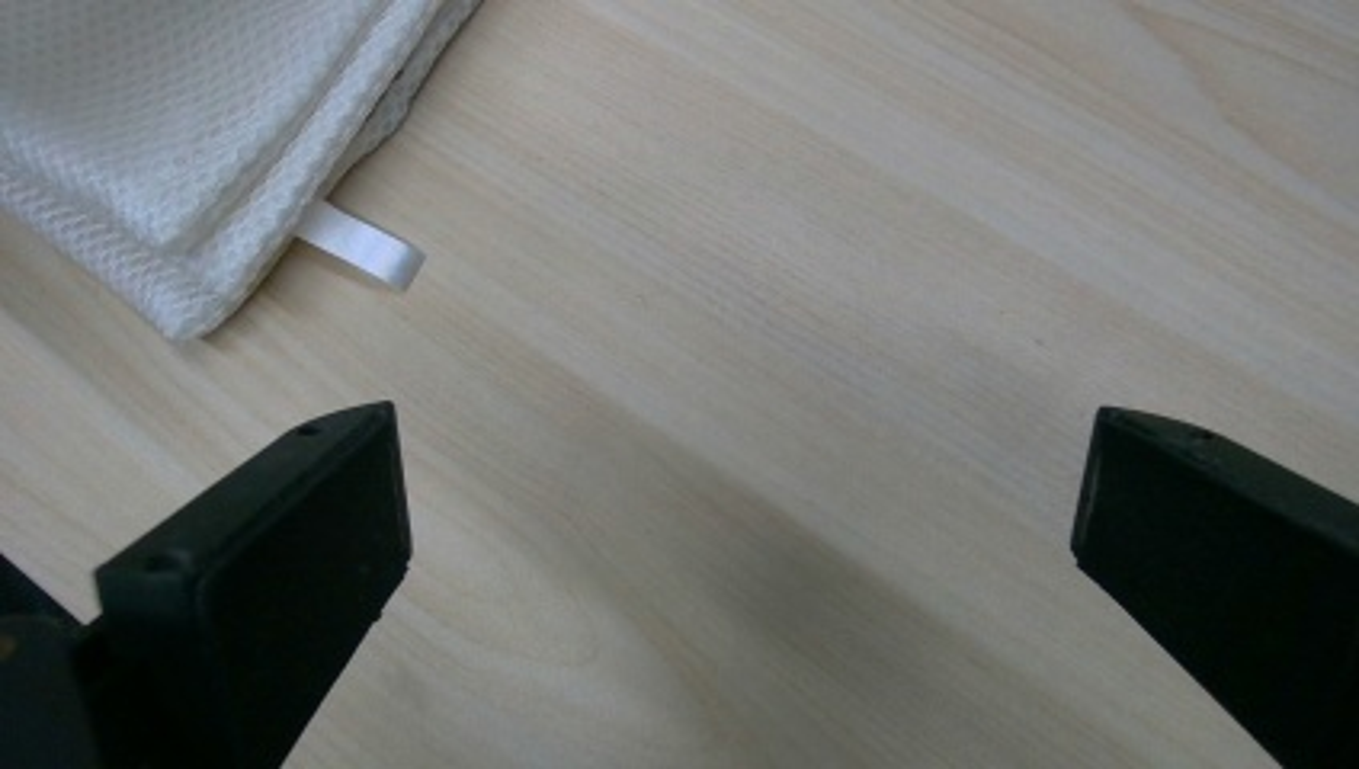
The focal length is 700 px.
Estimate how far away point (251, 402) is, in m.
0.166
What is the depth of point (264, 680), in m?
0.061
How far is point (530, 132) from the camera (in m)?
0.174
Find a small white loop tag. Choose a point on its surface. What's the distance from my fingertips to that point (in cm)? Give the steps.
Where the fingertips would meet: pixel (733, 424), depth ≈ 11.2 cm
Small white loop tag: pixel (360, 248), depth ≈ 16.8 cm
Forward = object depth - fingertip depth = 16.8 - 11.2 = 5.6 cm
Right of the fingertips ≈ -8.6 cm
Down from the fingertips ≈ -3.9 cm
Straight-line distance = sqrt(forward^2 + right^2 + down^2) = sqrt(5.6^2 + (-8.6)^2 + (-3.9)^2) = 11.0 cm
